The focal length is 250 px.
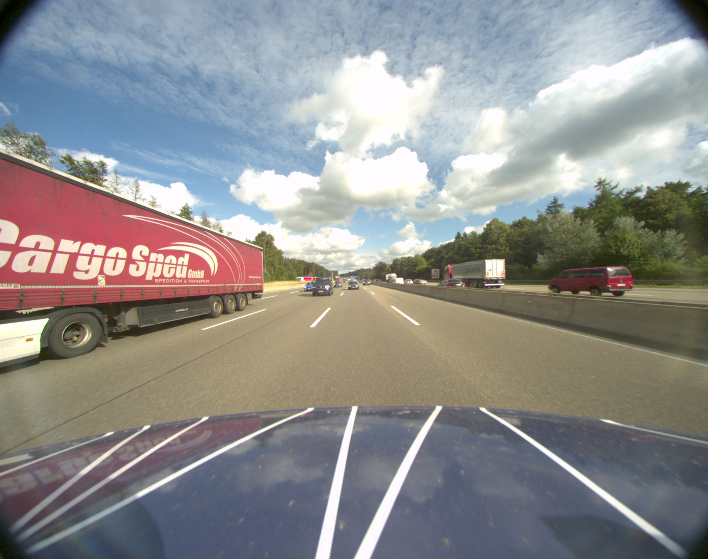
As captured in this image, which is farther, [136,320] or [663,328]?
[136,320]

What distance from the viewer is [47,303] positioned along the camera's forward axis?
5022mm

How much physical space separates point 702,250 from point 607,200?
17.1 m

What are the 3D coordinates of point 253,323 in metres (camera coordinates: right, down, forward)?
(-4.22, 1.69, 10.31)

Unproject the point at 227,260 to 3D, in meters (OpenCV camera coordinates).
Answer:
(-6.29, -1.07, 12.18)

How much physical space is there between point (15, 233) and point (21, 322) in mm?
1993

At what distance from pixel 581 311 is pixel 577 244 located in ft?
143

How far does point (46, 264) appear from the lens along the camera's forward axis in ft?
16.4

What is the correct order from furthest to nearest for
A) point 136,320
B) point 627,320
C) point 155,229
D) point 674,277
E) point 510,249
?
1. point 510,249
2. point 674,277
3. point 155,229
4. point 136,320
5. point 627,320

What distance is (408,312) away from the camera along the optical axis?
12144 mm

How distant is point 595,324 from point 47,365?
13326mm

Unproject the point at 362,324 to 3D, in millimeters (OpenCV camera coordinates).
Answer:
(277, 1590, 9271)

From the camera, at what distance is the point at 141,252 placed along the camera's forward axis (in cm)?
728

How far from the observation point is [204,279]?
34.0ft

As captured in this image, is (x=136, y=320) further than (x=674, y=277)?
No

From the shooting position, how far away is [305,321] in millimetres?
10301

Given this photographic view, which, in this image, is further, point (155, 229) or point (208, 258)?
point (208, 258)

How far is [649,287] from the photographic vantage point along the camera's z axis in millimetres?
14690

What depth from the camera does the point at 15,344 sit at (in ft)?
14.9

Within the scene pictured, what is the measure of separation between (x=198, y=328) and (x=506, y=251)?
218 feet

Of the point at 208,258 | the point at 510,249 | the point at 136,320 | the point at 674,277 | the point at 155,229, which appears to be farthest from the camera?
the point at 510,249

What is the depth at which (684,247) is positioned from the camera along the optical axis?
33.1 m

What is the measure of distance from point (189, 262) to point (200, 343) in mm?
3926
